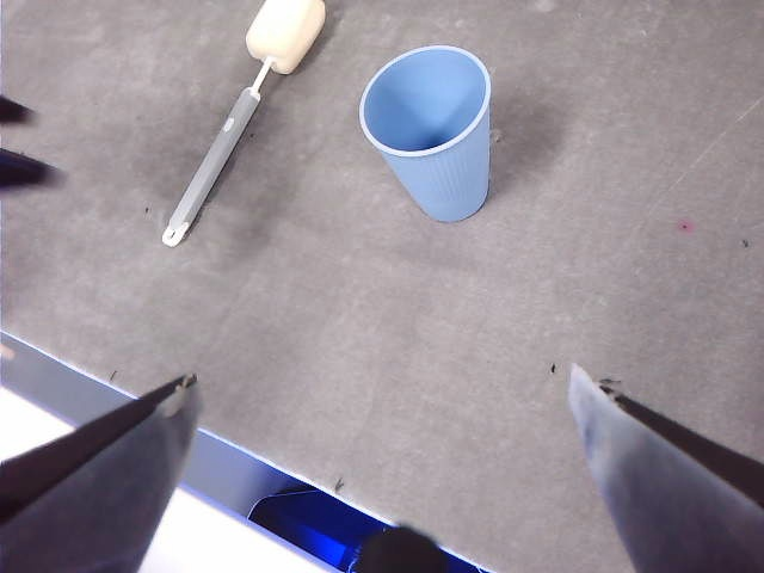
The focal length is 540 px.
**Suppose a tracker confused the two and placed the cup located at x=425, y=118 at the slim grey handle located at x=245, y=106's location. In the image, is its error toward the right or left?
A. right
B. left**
B. left

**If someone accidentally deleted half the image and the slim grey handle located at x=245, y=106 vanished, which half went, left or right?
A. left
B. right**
A. left

